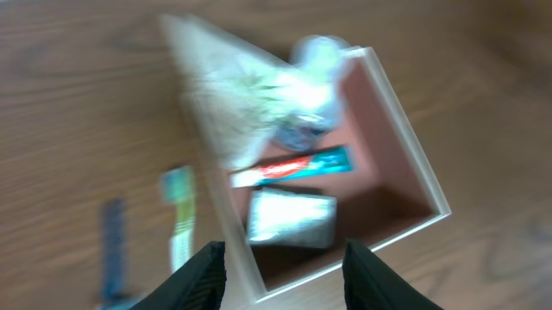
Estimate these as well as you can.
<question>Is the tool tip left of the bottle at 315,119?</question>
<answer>Yes</answer>
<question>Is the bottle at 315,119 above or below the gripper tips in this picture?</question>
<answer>Above</answer>
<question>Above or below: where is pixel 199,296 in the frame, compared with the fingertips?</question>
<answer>Below</answer>
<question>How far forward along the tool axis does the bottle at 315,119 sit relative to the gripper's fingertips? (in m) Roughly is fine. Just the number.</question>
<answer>0.17</answer>
